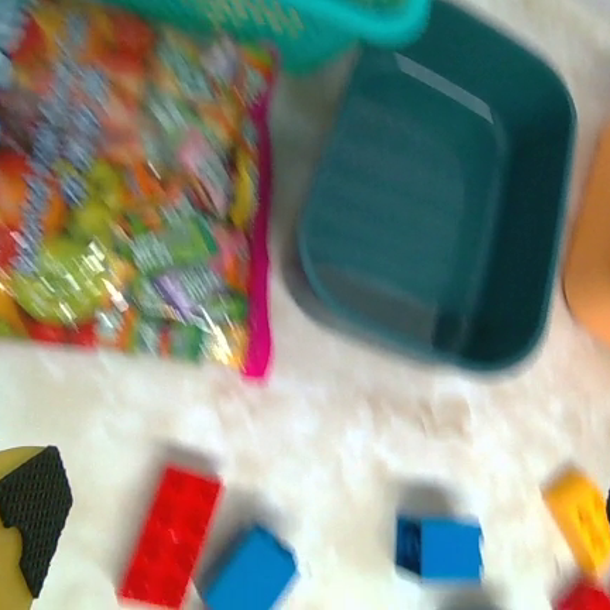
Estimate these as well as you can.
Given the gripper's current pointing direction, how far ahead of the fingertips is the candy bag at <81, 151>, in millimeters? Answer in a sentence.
Projected onto the approach axis, the distance from the fingertips to the candy bag at <81, 151> comes to 198 millimeters.
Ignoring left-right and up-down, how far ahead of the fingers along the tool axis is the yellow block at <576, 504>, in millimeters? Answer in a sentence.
Along the gripper's pointing direction, the yellow block at <576, 504> lies ahead of the fingertips by 193 millimeters.
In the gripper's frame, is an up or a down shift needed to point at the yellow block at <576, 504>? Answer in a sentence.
For pointing at the yellow block at <576, 504>, the required vertical shift in the gripper's own frame is down.
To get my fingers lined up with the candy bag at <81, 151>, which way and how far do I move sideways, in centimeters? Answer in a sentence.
For the fingers to line up with the candy bag at <81, 151>, the hand should shift 12.5 centimeters left.
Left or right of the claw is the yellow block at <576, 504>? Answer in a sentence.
Aligning the TCP with the yellow block at <576, 504> requires a shift to the right.
